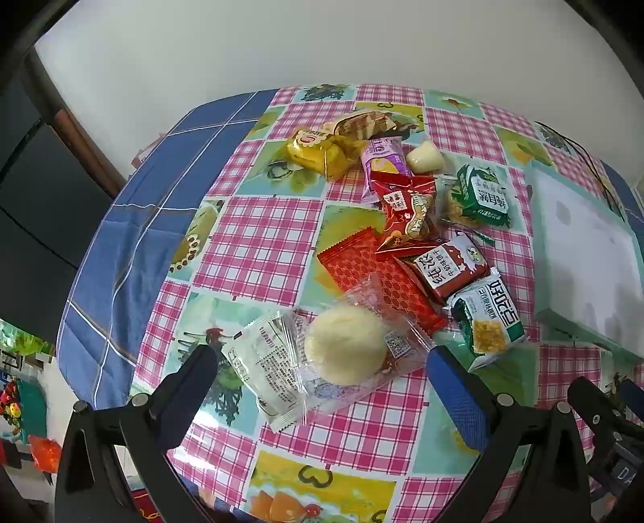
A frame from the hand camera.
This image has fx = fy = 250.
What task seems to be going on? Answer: Apparently picking up snack packets
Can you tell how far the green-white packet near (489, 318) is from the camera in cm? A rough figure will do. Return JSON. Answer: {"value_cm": 17}
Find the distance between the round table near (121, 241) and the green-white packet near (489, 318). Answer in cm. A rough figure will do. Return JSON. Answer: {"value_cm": 51}
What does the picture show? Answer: A black gripper faces a round table with a checked, fruit-patterned cover, holding a pile of snack packets, a folded blue cloth and a shallow white tray.
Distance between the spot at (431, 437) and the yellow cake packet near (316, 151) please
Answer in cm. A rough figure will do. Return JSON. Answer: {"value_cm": 32}
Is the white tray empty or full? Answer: Empty
